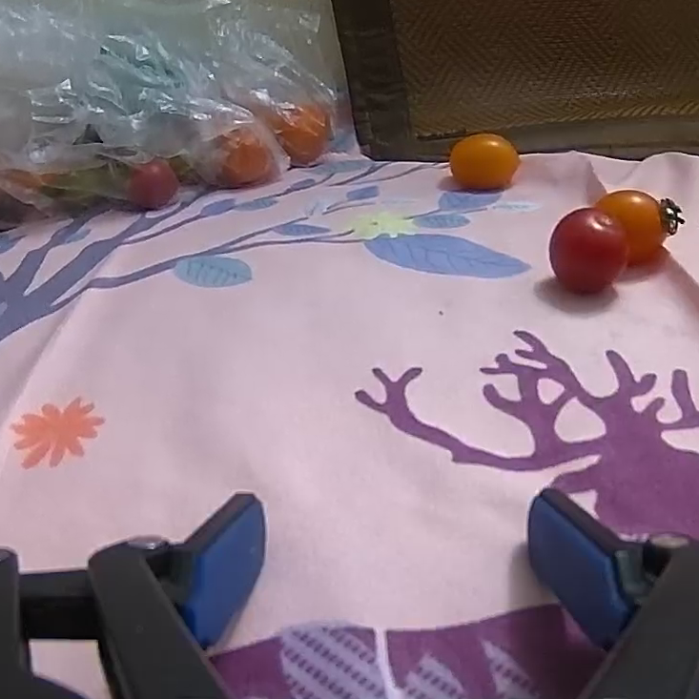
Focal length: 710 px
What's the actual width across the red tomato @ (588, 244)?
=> ~2.7 cm.
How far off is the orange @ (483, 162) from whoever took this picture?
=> ~34.2 cm.
